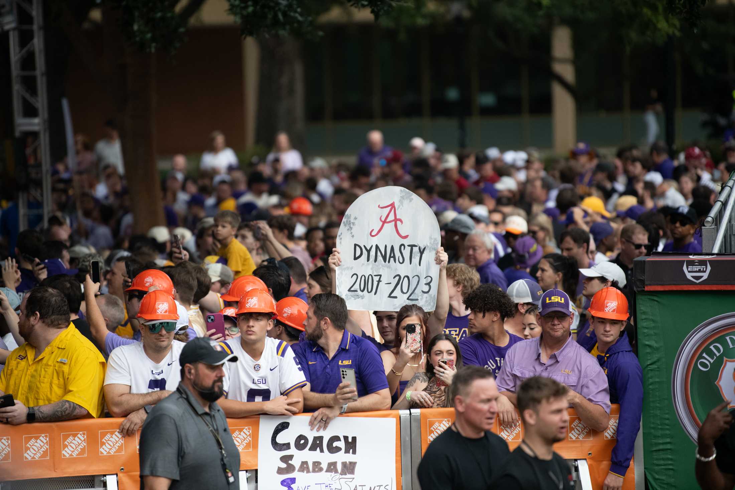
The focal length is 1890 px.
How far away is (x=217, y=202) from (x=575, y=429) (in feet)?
62.5

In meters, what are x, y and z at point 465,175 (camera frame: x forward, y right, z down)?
(35.00, 1.82, -1.28)

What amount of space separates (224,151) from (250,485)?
2809cm

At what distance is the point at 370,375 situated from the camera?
13898 millimetres

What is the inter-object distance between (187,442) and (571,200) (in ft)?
45.8

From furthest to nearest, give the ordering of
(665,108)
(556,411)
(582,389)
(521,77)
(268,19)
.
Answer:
(521,77) → (665,108) → (268,19) → (582,389) → (556,411)

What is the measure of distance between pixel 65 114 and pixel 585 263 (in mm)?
14358

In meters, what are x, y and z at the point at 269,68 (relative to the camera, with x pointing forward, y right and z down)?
(53.50, -2.76, -4.99)

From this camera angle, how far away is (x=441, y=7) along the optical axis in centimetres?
4816

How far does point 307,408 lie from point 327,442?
0.36 meters

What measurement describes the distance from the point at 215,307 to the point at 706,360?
17.5ft

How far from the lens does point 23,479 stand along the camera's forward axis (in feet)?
43.5

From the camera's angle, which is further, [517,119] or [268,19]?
[517,119]

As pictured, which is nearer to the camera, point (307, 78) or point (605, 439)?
point (605, 439)

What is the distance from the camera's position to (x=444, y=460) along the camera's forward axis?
1008 centimetres

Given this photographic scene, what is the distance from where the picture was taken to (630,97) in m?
58.9

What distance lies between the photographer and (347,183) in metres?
35.2

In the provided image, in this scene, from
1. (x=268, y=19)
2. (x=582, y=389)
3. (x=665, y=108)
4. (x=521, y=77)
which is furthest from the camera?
(x=521, y=77)

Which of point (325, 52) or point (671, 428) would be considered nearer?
point (671, 428)

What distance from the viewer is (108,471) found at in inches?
526

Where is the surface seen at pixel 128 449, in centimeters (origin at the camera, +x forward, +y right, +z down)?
(1339, -169, 145)

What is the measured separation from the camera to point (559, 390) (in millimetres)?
9773

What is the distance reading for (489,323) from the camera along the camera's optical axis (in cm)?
1462
